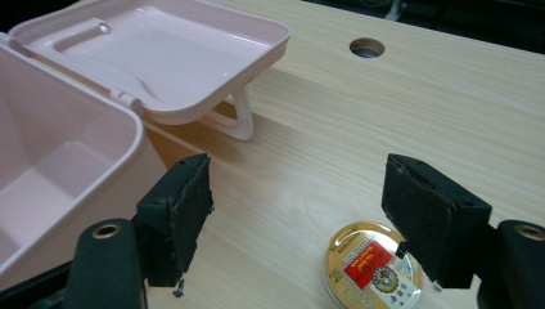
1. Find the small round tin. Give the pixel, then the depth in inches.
[374, 265], 8.1 inches
